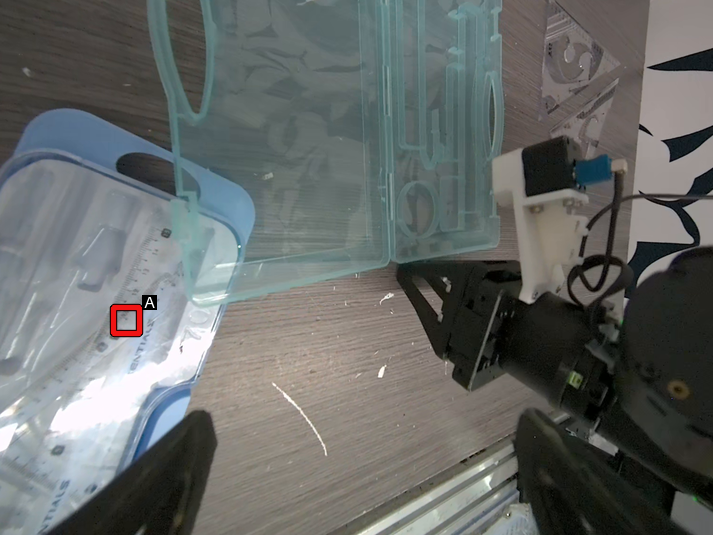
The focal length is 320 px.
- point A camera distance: 15 centimeters
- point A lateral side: Left
